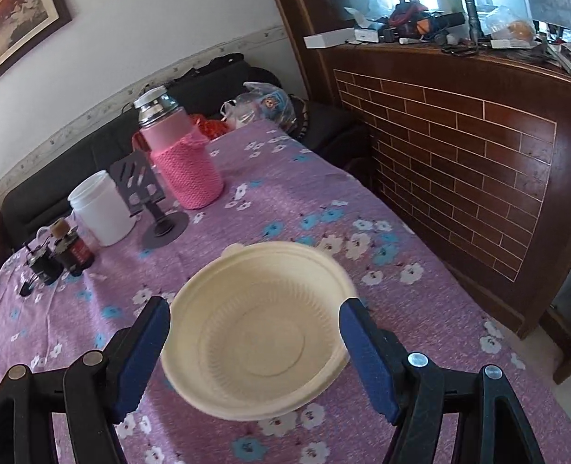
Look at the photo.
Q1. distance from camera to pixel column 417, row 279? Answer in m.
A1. 0.214m

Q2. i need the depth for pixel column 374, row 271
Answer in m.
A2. 0.235m

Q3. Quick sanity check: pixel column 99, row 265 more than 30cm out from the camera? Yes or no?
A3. yes

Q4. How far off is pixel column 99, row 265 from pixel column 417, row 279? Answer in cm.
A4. 43.0cm

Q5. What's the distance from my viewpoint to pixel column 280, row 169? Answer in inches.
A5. 16.1in

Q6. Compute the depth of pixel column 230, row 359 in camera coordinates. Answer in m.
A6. 0.216m

